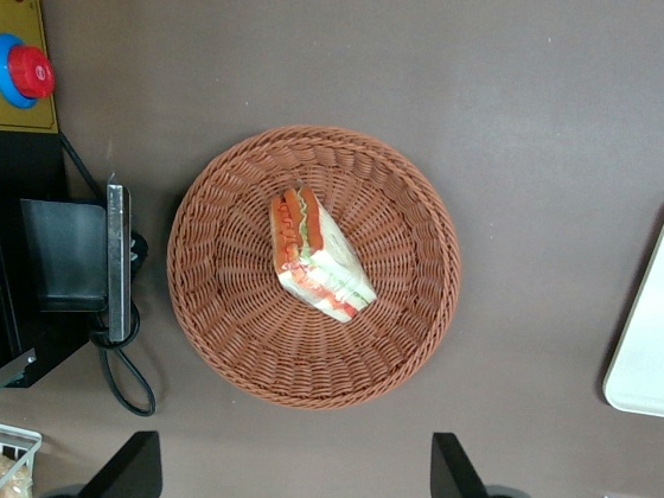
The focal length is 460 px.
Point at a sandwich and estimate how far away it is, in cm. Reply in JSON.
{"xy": [319, 269], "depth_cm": 37.8}
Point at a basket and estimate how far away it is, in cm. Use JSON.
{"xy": [268, 343], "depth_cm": 52.6}
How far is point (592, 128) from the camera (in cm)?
46.5
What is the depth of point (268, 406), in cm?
56.9
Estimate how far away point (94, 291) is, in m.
0.465
